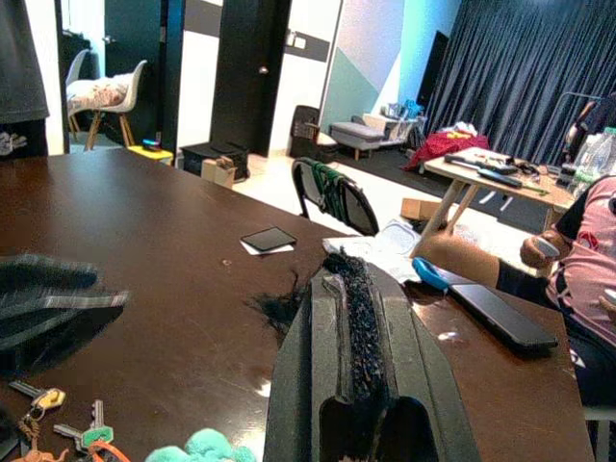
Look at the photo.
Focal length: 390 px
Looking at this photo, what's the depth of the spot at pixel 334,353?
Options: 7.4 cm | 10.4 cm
7.4 cm
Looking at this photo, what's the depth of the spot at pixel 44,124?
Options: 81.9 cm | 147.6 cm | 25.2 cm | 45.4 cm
81.9 cm
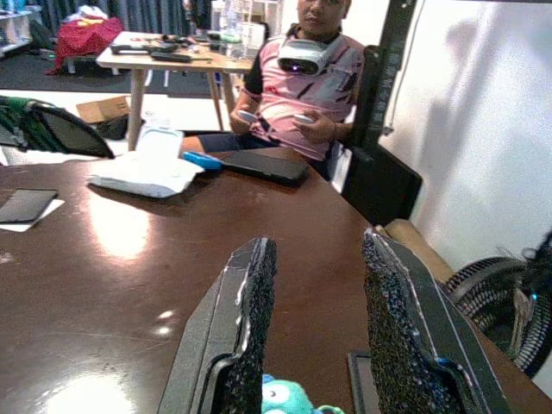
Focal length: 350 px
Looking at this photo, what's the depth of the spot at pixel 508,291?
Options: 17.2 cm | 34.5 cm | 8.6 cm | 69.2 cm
69.2 cm
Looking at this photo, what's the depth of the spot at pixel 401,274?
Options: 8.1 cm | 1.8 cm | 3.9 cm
8.1 cm
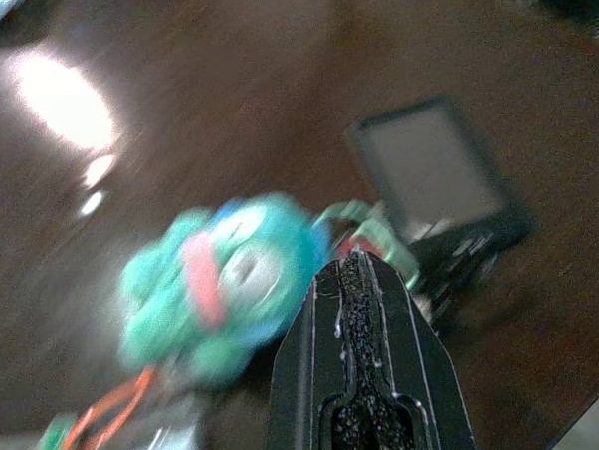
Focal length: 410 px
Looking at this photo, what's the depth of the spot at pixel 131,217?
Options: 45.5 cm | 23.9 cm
23.9 cm
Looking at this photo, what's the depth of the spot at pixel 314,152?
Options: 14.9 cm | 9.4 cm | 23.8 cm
23.8 cm
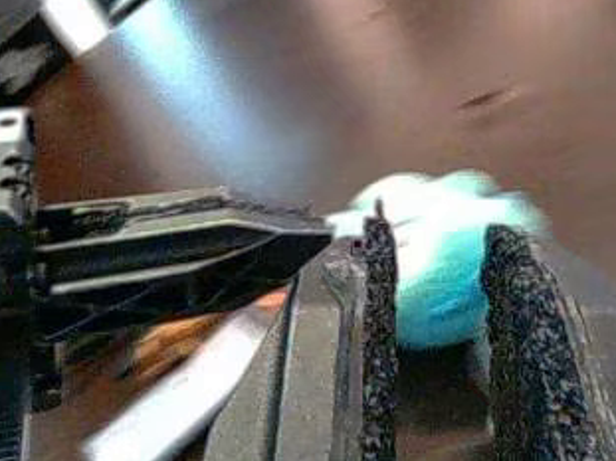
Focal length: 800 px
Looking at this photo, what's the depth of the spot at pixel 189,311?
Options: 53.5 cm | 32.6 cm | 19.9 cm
19.9 cm
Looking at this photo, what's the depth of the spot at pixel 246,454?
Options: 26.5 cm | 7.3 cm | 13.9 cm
7.3 cm
